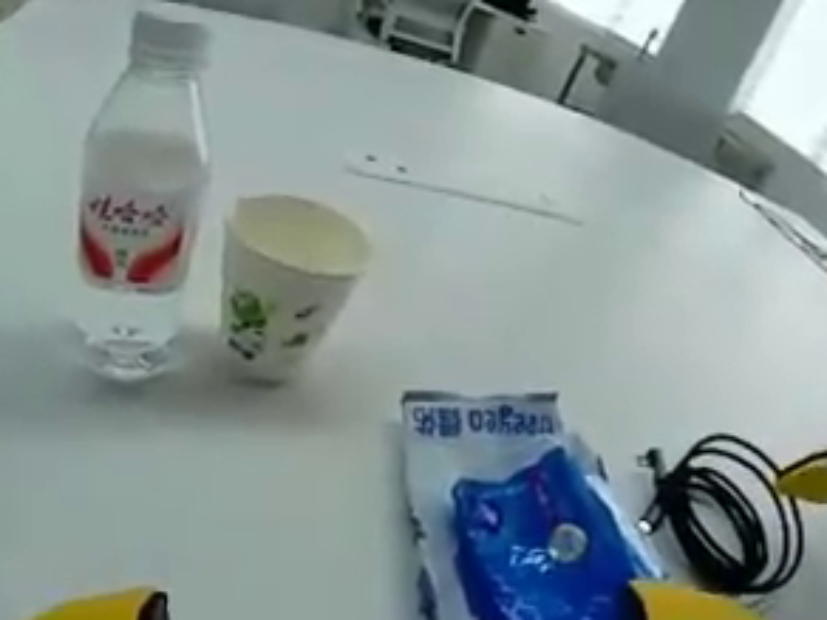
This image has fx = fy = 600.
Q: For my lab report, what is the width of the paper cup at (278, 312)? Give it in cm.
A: 6.0 centimeters
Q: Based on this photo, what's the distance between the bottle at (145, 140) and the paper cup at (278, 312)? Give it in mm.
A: 106 millimeters
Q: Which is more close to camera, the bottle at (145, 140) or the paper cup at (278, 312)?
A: The bottle
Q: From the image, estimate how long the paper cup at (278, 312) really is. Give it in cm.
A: 9.1 centimeters
